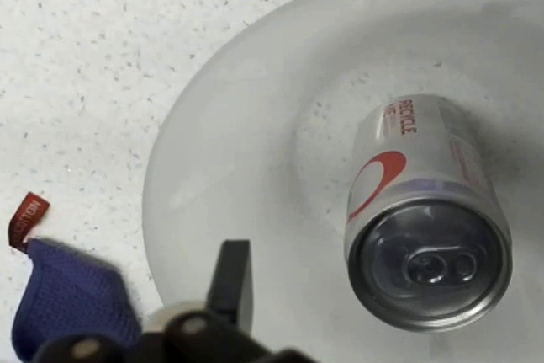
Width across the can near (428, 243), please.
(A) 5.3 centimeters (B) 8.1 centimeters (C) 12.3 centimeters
A
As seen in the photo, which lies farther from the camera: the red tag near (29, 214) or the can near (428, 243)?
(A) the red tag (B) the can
A
